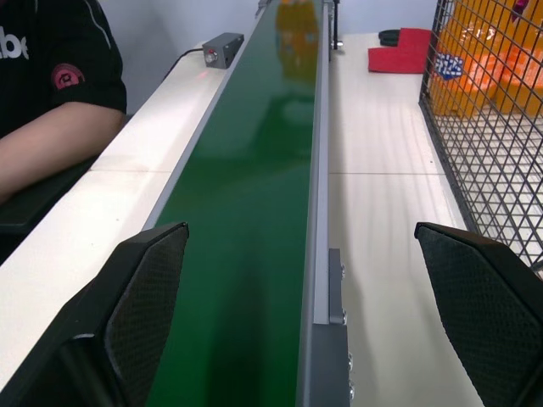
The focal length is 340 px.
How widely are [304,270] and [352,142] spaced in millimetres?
216

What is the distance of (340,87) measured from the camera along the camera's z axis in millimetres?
420

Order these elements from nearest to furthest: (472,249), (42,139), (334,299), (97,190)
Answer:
1. (472,249)
2. (334,299)
3. (97,190)
4. (42,139)

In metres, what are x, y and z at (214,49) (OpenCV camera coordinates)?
(-0.086, -0.234, 0.503)

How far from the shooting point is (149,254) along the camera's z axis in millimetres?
73

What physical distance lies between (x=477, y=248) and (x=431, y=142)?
273mm

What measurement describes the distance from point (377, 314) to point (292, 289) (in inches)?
3.24

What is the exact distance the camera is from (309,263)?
142mm

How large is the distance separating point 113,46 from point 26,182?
243 mm

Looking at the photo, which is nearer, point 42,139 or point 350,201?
point 350,201

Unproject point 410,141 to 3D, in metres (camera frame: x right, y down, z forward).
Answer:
(0.133, -0.061, 0.321)

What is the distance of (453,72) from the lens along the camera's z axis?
317 mm

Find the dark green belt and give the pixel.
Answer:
(245,212)

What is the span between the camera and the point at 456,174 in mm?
276

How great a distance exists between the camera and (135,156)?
0.360m

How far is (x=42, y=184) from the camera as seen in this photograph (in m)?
0.436

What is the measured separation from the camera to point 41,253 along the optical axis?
0.868 feet

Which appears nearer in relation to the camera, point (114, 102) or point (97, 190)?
point (97, 190)
